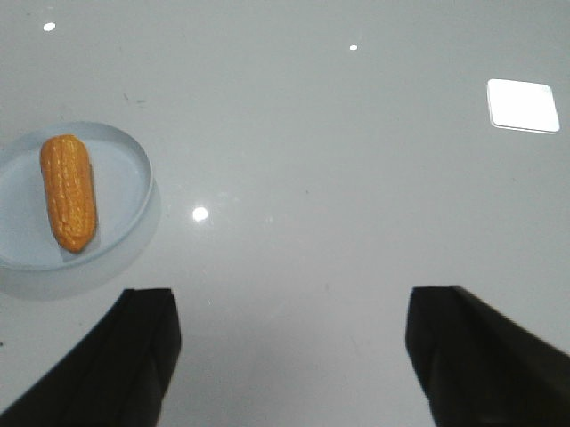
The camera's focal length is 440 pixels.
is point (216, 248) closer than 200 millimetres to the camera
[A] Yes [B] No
[B]
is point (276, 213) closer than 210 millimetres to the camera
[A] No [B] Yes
[A]
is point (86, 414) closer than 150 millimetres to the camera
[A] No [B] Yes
[B]
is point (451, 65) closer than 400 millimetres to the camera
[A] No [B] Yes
[A]
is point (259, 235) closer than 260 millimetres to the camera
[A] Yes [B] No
[B]
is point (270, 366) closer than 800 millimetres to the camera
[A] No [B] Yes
[B]
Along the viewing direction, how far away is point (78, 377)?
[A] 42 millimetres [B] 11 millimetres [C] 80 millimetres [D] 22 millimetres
[C]
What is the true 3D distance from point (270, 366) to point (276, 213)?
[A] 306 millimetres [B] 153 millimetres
[B]
